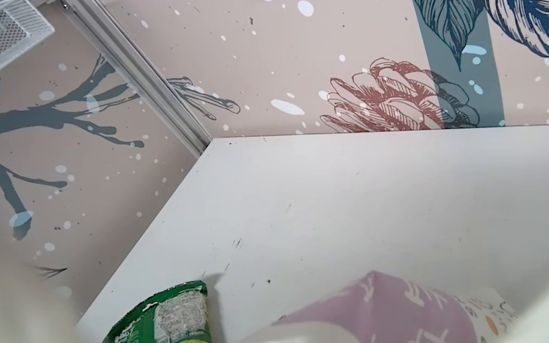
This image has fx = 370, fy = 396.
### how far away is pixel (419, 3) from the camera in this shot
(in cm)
About 41.5 centimeters

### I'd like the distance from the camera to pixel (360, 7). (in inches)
About 18.3 inches

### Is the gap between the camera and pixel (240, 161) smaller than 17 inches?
No

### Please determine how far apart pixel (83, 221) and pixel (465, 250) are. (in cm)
About 65.0 centimeters

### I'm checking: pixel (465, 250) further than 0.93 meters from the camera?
No

